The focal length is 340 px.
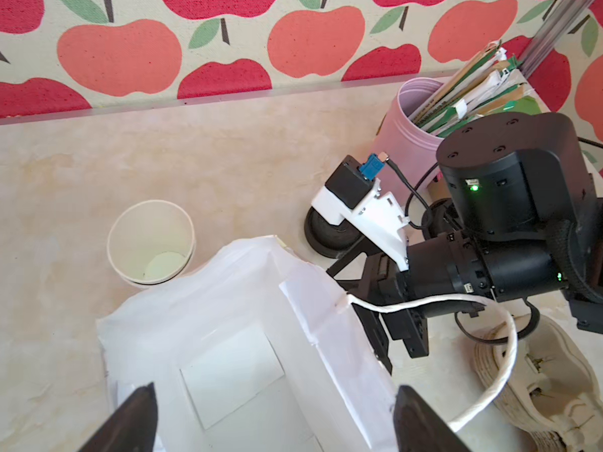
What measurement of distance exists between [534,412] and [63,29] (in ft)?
2.409

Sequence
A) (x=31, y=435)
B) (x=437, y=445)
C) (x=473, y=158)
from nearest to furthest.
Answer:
(x=437, y=445), (x=473, y=158), (x=31, y=435)

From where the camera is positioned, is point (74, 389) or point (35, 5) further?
point (35, 5)

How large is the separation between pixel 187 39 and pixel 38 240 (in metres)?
0.357

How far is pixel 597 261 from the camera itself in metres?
0.208

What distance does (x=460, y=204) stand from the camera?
216 millimetres

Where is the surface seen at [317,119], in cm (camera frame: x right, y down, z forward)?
(2.7, -18.4, 61.5)

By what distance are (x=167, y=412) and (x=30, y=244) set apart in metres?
0.361

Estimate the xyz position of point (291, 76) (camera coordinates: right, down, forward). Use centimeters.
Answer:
(-2.2, -26.8, 63.6)

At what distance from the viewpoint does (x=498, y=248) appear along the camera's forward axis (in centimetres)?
22.1

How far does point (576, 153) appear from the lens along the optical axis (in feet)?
0.634

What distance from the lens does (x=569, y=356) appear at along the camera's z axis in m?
0.428

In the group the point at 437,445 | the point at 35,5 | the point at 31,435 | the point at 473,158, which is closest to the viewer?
the point at 437,445

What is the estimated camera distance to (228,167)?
0.542 m

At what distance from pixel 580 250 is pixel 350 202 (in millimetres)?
139

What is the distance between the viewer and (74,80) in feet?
1.687

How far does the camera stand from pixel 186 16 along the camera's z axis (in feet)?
1.580

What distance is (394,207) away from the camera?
28.0cm

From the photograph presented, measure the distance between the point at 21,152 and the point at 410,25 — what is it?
0.690 meters

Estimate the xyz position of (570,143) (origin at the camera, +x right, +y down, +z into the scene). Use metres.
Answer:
(0.141, -0.041, 0.189)

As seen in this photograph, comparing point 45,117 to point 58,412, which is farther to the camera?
point 45,117

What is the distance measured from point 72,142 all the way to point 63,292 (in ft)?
0.756

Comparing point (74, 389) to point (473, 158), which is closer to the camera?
point (473, 158)
